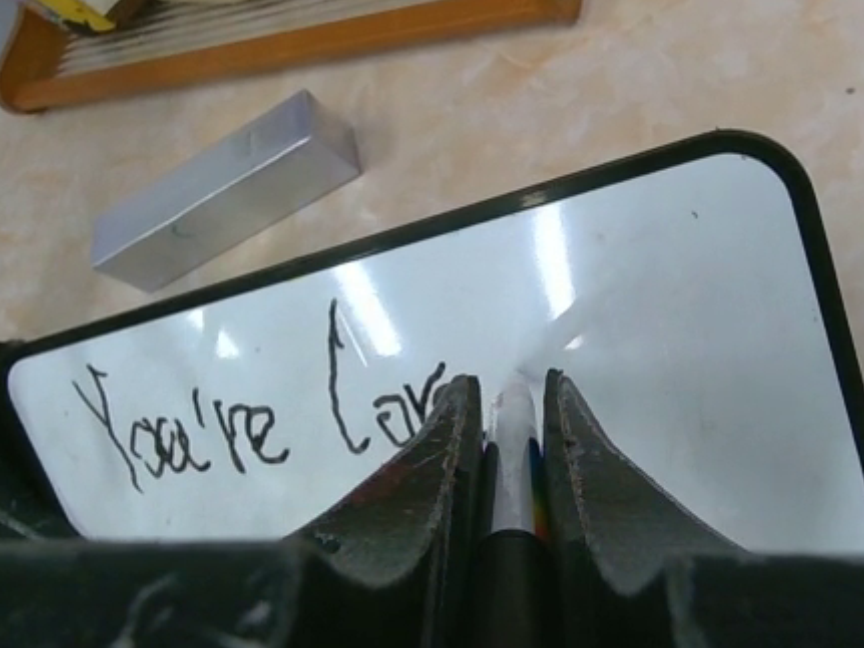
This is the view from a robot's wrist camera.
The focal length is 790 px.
* **object length the silver metal block at 291,157:** 17.2 cm
* **the silver metal block at 291,157_width:** 5.4 cm
* **which nearer the whiteboard at 225,410 vs the silver metal block at 291,157:** the whiteboard
* **the whiteboard at 225,410 → the silver metal block at 291,157 length:** 20.1 cm
